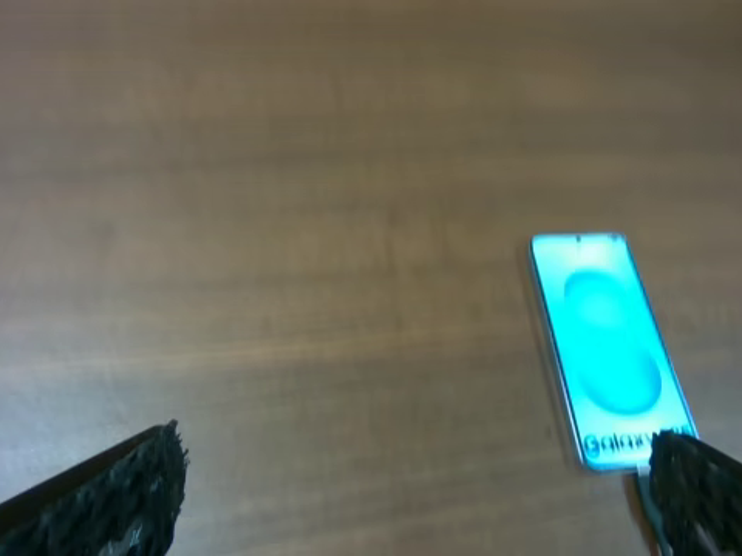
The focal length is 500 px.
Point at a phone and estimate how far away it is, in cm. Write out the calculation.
Location: (620, 388)
Edges: (560, 235), (645, 464)
Size in the image = √((645 − 560)² + (464 − 235)²) = 244 px
True size ≈ 14.7 cm
Depth = focal length × true size ÷ size in the image = 500 × 14.7 ÷ 244 = 30.1 cm
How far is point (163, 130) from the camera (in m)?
0.34
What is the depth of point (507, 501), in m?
0.25
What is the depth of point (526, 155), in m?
0.38
